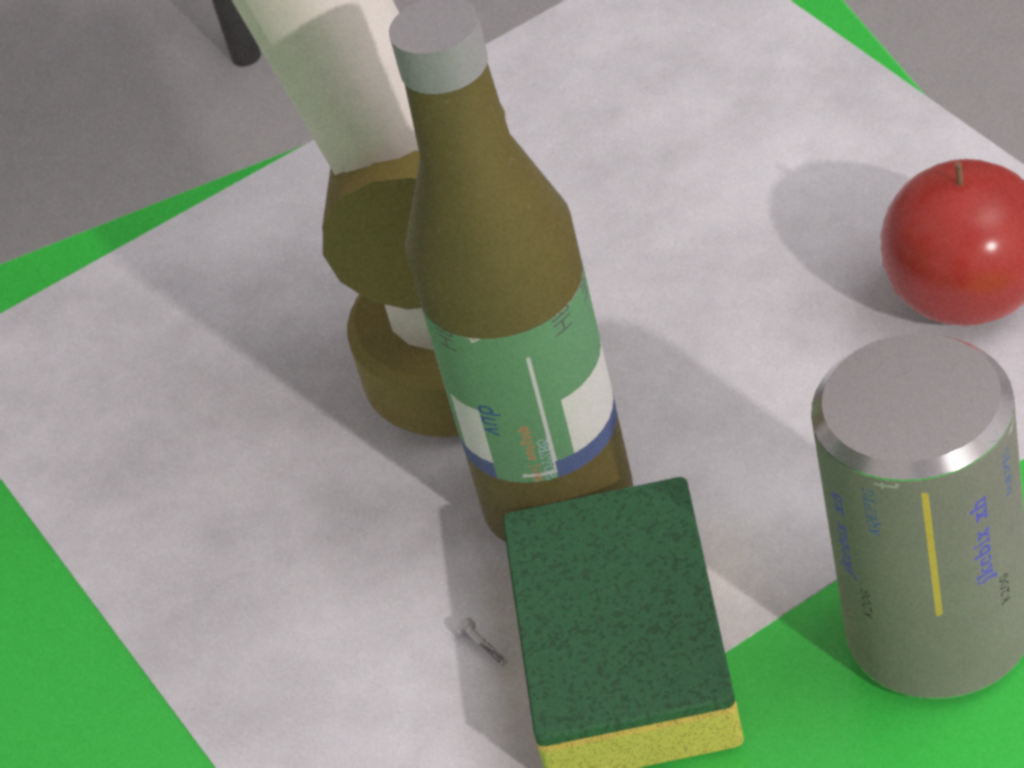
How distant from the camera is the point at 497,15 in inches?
94.68

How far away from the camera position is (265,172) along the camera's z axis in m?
1.209

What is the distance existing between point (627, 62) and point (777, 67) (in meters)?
0.070

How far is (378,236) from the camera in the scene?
996 millimetres

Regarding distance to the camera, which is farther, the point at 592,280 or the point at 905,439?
the point at 592,280

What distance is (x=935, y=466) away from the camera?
846 mm

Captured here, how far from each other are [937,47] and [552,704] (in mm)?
1432

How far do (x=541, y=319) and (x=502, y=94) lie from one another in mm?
305

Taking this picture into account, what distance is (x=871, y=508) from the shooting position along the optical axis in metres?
0.863

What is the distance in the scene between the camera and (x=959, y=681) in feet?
3.015

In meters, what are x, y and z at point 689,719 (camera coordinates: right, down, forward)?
(0.061, 0.116, 0.917)

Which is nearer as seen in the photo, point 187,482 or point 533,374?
point 533,374

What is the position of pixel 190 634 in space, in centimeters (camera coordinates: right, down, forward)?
(-12.3, 9.6, 101.8)

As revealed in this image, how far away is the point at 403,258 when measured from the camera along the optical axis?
100.3 cm

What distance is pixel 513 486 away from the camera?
0.989 m

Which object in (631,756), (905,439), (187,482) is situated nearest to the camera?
(905,439)

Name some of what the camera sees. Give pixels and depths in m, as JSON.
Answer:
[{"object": "sponge", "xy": [620, 629], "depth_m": 0.942}, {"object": "bottle", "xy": [501, 282], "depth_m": 0.916}]

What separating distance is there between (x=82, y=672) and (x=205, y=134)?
1.391 metres
